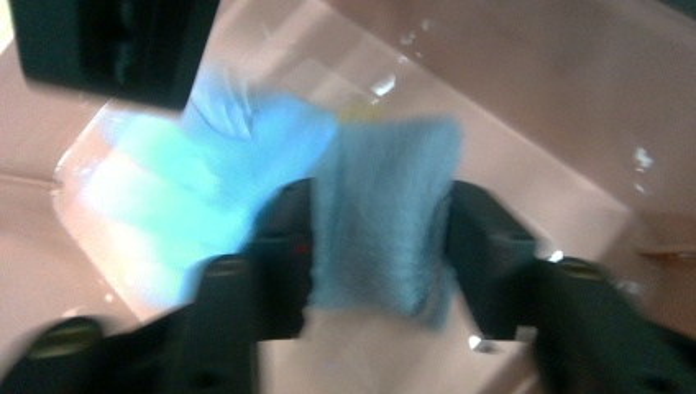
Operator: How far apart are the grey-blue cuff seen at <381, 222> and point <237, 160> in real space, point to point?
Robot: 9.2 centimetres
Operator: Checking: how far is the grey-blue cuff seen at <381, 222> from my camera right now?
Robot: 9.7 centimetres
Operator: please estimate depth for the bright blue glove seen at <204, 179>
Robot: 16.6 centimetres
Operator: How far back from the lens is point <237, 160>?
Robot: 16.3 centimetres
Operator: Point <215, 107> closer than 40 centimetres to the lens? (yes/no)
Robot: yes
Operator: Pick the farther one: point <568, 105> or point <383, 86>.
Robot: point <383, 86>
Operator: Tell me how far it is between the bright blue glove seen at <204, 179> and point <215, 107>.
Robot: 3.6 centimetres
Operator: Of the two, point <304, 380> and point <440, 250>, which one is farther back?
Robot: point <304, 380>
